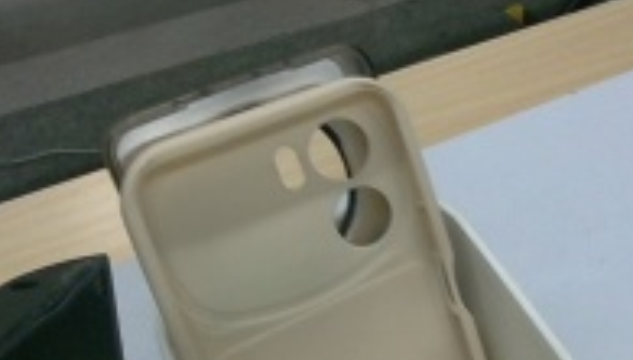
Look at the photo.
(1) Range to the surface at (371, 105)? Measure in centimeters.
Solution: about 20.1 cm
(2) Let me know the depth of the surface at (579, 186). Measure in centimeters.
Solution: about 35.4 cm
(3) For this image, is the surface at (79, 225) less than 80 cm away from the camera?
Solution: yes
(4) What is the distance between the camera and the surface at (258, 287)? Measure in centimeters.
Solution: about 20.1 cm
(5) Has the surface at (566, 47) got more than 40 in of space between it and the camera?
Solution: no
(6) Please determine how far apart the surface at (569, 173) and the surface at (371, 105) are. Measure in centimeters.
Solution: about 20.2 cm
